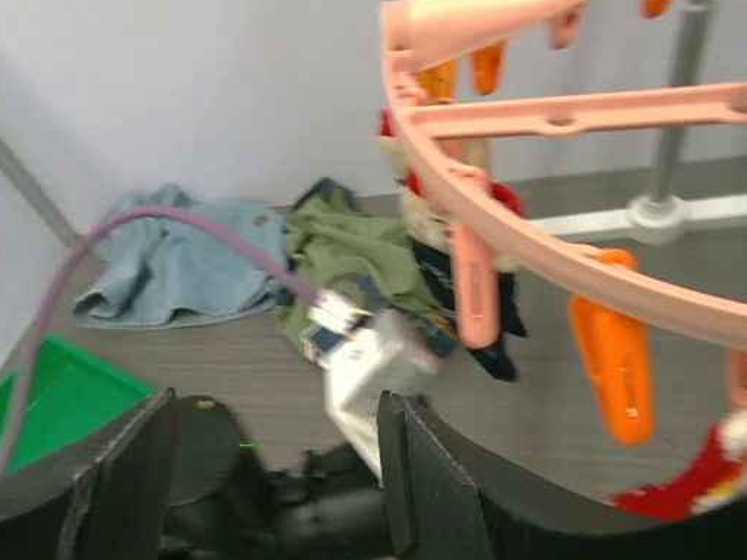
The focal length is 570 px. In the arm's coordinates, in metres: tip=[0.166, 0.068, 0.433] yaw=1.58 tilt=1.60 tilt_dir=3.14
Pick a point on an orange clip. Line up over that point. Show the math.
Orange clip: at (613, 339)
Going straight down, the gripper lands: below the picture
Offset right in the picture ≈ 0.099 m
Offset up in the picture ≈ 0.047 m
Picture right, in the arm's axes = (cos(yaw), sin(yaw)) = (cos(1.58), sin(1.58)) = (-0.009, 1.000)
Picture up, in the arm's axes = (-sin(yaw), cos(yaw)) = (-1.000, -0.009)
Move = offset right × picture right + offset up × picture up = 0.099 × (-0.009, 1.000) + 0.047 × (-1.000, -0.009) = (-0.048, 0.099) m
Goal = tip + move = (0.166, 0.068) + (-0.048, 0.099) = (0.118, 0.167) m
Length of the move = √((-0.048)² + 0.099²) = 0.110 m
Lined up already (within 0.02 m)? 0.110 ≥ 0.02, so no
